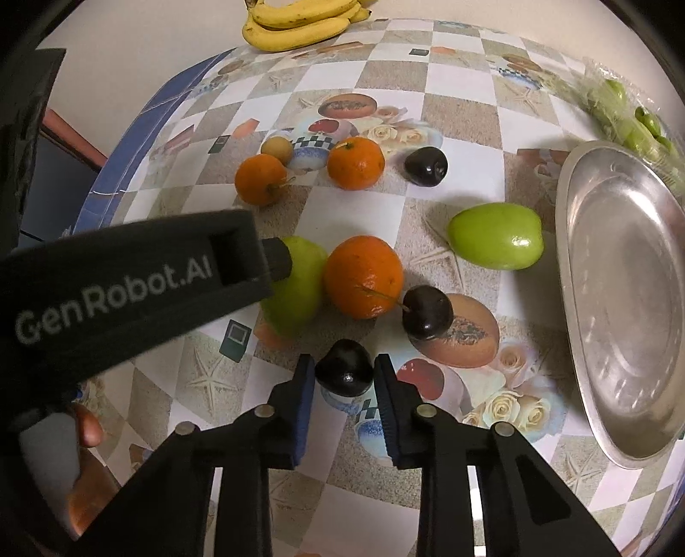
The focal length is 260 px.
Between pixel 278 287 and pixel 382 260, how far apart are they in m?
0.05

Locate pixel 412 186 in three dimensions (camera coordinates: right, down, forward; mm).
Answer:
(47, -72, 159)

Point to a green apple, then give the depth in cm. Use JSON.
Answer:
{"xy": [496, 241], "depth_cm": 11.0}

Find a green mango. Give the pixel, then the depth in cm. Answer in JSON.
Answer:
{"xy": [296, 284], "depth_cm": 12.6}

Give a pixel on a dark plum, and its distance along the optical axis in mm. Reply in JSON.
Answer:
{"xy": [343, 368], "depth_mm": 121}

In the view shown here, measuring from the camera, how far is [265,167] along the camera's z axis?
0.504ft

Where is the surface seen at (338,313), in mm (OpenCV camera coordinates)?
(-2, 11, 152)

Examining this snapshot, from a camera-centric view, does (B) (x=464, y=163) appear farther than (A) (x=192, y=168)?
No

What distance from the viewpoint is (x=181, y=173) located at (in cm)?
22.8

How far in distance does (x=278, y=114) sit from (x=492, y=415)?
0.30 metres

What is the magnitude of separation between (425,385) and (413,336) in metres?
0.03

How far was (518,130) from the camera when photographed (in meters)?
0.15

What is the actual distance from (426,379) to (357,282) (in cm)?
6.5

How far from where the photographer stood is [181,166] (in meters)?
0.23

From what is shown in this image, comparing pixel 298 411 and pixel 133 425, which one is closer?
pixel 298 411

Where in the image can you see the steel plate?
[629,300]

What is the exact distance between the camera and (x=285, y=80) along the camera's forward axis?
225 millimetres

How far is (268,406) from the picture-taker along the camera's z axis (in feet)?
0.26

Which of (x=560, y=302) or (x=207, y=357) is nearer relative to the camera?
(x=560, y=302)

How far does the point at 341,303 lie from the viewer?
0.415 feet

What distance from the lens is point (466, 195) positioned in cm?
14.9
